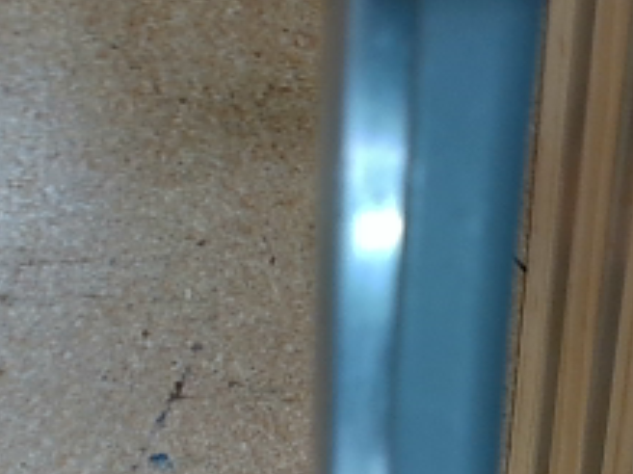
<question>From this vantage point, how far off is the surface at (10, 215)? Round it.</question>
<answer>Along the camera's viewing axis, the surface at (10, 215) is 23 centimeters out.</answer>
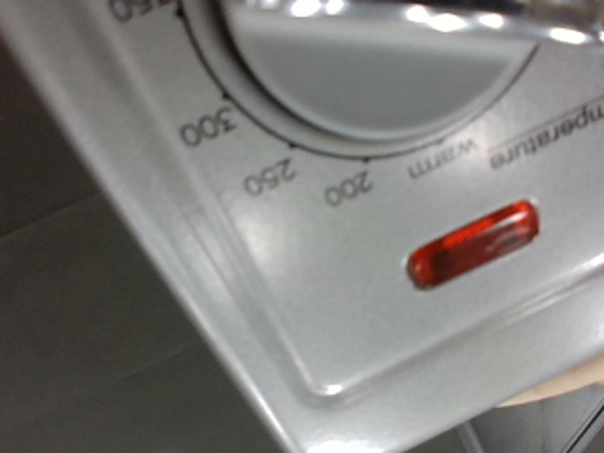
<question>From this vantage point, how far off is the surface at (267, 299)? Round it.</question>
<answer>Along the camera's viewing axis, the surface at (267, 299) is 8 centimeters out.</answer>
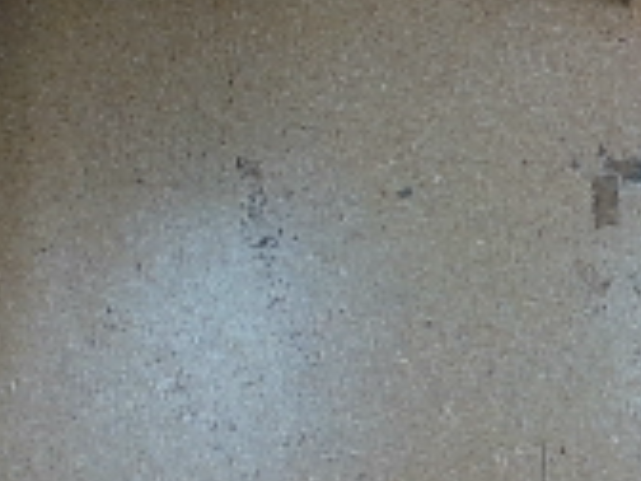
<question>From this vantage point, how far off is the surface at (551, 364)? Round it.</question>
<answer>Along the camera's viewing axis, the surface at (551, 364) is 51 centimeters out.</answer>
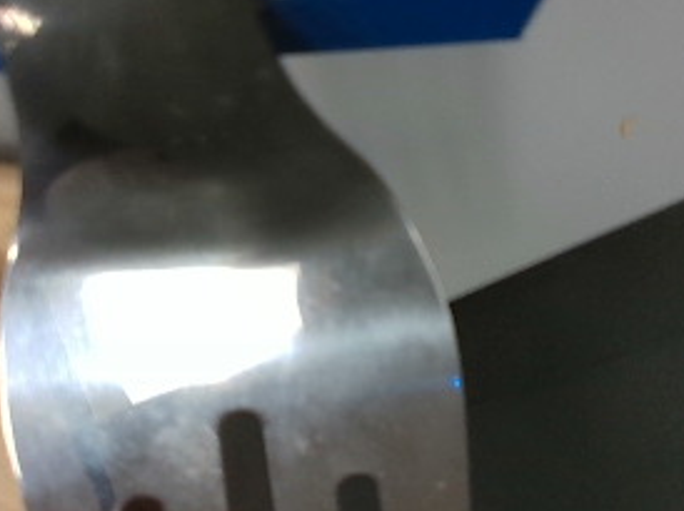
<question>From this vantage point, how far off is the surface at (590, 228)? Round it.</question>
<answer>Along the camera's viewing axis, the surface at (590, 228) is 25 centimeters out.</answer>
